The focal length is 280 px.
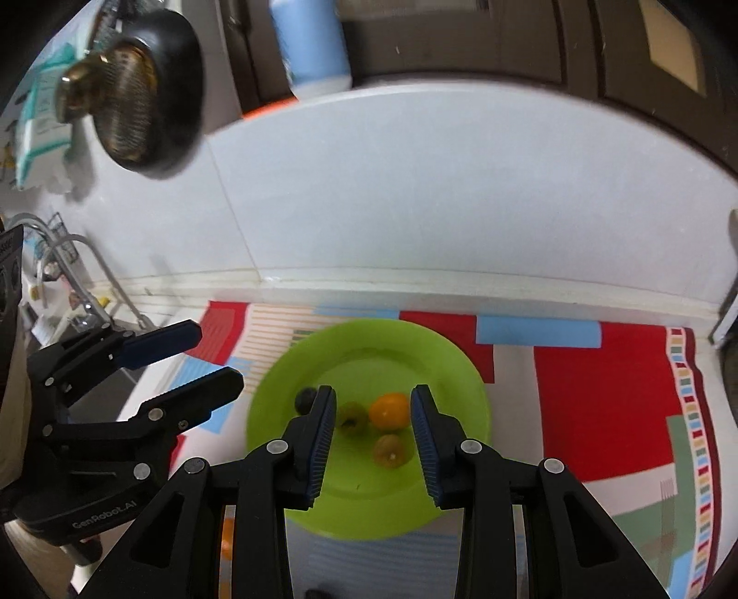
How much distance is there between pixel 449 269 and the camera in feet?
0.943

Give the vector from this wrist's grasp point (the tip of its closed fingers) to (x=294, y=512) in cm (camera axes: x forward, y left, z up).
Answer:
(4.5, 6.2, -11.4)

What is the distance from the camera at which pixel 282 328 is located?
13.28 inches

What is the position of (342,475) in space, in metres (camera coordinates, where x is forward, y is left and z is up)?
(0.207, 0.026, -0.131)

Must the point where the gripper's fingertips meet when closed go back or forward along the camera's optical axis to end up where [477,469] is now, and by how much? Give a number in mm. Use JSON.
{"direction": "back", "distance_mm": 63}

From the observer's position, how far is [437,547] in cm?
15.7

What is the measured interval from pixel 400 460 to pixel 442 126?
0.862 feet

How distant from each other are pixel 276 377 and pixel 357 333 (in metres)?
0.097

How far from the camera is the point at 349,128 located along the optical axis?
0.662 feet

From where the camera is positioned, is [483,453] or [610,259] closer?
[483,453]

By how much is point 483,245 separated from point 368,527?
265mm

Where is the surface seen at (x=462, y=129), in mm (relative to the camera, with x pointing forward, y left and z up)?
(183, -71, 150)

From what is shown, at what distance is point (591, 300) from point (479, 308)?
136 millimetres

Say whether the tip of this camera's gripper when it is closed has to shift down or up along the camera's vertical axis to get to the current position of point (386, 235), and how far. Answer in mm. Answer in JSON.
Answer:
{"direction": "up", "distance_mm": 118}

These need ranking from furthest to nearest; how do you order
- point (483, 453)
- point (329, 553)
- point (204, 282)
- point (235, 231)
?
point (204, 282), point (235, 231), point (329, 553), point (483, 453)

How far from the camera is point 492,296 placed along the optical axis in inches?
11.01

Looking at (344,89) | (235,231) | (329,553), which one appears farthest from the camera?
(235,231)

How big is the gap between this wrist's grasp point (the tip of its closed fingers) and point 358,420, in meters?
0.104

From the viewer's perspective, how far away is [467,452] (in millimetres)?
74

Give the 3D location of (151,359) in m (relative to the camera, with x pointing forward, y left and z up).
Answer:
(0.123, 0.125, -0.024)

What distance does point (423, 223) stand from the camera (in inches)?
10.11

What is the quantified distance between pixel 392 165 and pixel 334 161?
53mm

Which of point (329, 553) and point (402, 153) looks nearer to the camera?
point (329, 553)

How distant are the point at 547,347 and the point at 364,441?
21.2 cm

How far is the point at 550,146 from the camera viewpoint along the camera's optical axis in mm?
169

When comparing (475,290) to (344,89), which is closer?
(344,89)

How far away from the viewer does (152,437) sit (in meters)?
0.074
